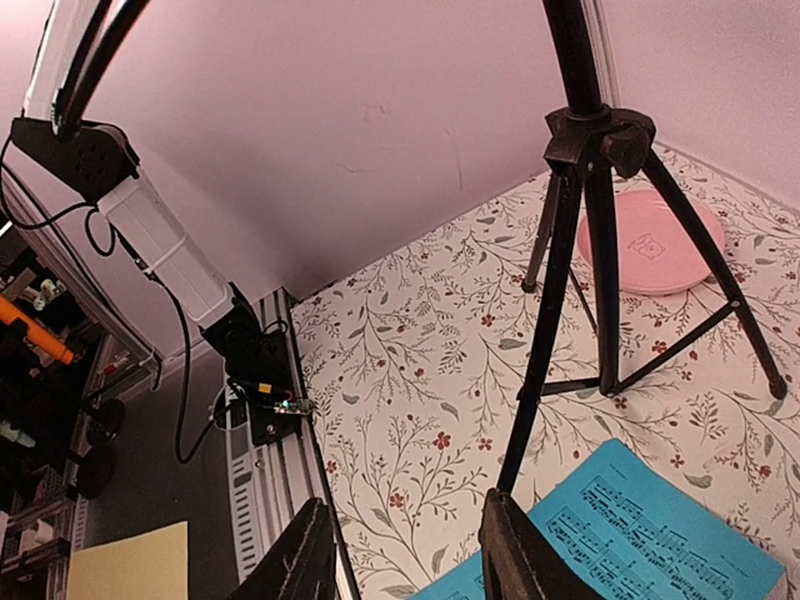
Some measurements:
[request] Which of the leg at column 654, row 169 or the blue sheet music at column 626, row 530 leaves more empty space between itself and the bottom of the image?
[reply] the leg
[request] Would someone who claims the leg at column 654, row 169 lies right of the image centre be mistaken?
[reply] no
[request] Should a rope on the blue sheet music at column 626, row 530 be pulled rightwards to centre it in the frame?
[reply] no
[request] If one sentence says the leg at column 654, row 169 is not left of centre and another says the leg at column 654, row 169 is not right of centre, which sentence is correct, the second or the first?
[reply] the first
